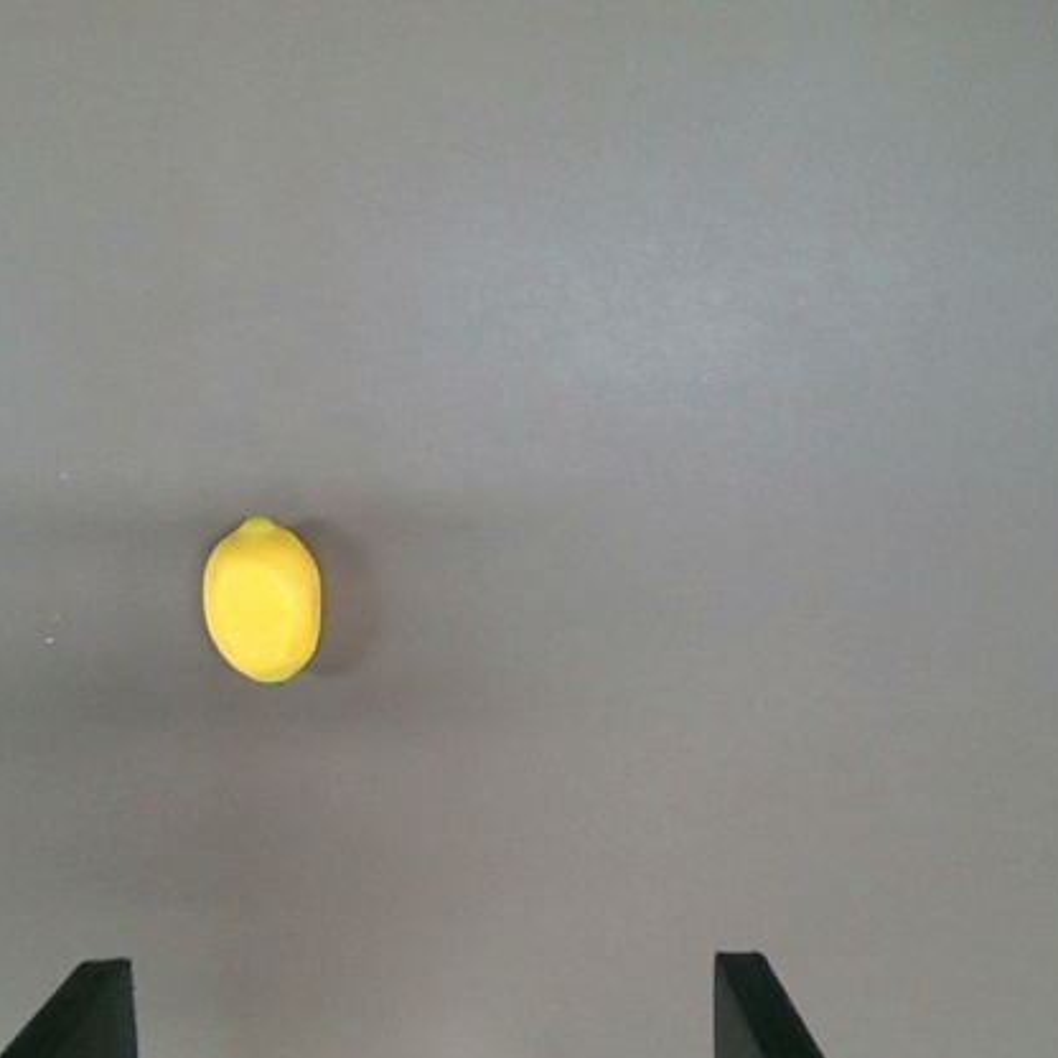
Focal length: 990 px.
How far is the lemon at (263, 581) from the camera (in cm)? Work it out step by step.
Actual size ≈ 8.9 cm
Edges: (263, 517), (263, 682)
Size in the image = 682 - 517 = 165 px
Depth = focal length · actual size / size in the image = 990 · 8.9 / 165 = 53.4 cm
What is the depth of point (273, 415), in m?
0.550
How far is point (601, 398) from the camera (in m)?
0.546
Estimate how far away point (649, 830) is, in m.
0.601
